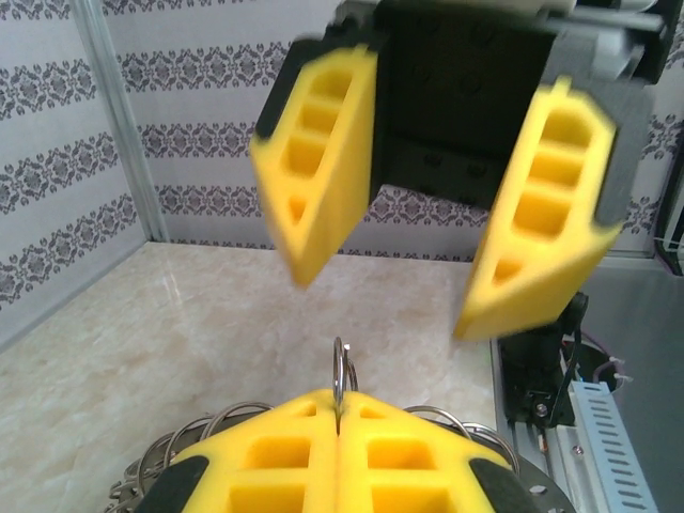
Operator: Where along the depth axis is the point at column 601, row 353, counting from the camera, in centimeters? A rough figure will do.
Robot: Around 53 cm.
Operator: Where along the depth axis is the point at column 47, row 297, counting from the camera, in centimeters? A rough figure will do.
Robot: Around 74 cm.
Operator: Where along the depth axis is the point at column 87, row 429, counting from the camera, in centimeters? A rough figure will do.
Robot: Around 49 cm.
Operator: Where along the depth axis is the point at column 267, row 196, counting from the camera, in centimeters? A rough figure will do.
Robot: Around 11 cm.
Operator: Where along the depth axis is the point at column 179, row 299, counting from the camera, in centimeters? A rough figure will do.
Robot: Around 72 cm.
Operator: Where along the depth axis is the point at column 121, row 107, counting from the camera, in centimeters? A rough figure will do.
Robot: Around 85 cm.
